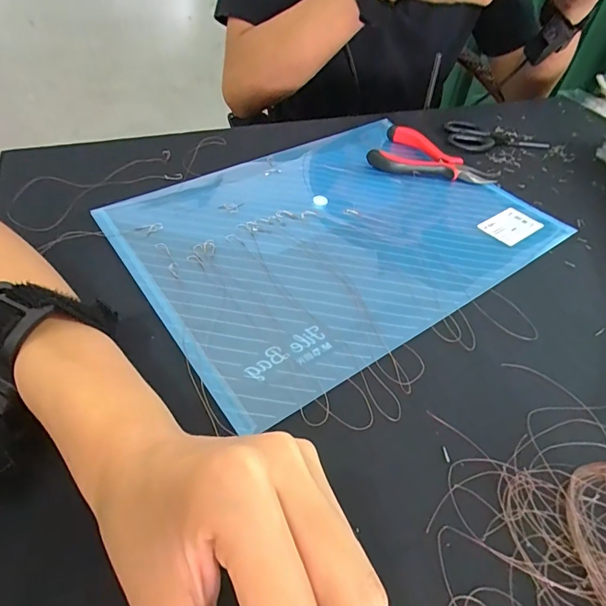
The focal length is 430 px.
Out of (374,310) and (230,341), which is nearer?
(230,341)

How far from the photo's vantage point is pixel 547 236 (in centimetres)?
36.0

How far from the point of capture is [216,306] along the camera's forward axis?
285 millimetres

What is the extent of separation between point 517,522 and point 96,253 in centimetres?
30.6

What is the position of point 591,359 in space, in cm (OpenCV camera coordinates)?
(18.7, 3.7, 27.6)

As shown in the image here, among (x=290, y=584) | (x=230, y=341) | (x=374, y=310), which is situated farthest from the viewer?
(x=374, y=310)

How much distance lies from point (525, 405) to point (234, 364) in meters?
0.17

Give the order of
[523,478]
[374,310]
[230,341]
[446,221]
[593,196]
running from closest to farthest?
[523,478] < [230,341] < [374,310] < [446,221] < [593,196]

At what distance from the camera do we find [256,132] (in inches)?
17.38

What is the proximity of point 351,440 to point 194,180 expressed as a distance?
10.47 inches

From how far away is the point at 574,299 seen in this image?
312mm

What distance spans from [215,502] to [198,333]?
0.542ft

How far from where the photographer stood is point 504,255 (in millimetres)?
338

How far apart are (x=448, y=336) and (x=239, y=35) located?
496 millimetres

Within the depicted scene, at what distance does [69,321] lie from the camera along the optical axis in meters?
0.21

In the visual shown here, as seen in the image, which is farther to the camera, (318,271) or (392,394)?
(318,271)

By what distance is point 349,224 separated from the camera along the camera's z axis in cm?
35.0

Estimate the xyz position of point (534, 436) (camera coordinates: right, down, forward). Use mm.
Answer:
(127, 74, 235)

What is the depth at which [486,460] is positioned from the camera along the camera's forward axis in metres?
0.23

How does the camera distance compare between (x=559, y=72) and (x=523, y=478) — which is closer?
(x=523, y=478)

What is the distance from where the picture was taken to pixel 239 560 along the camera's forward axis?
0.356ft

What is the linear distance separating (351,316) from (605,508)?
0.17 metres

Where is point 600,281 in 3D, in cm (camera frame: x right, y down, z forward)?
(22.8, -1.7, 32.8)
